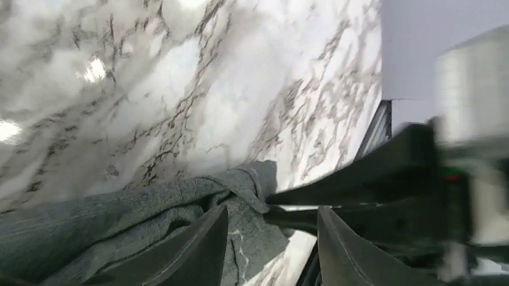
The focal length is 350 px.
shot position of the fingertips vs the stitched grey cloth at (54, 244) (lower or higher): higher
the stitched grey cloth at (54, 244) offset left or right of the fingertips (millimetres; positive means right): -78
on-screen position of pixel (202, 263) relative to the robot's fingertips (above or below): below
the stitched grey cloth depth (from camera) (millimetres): 125
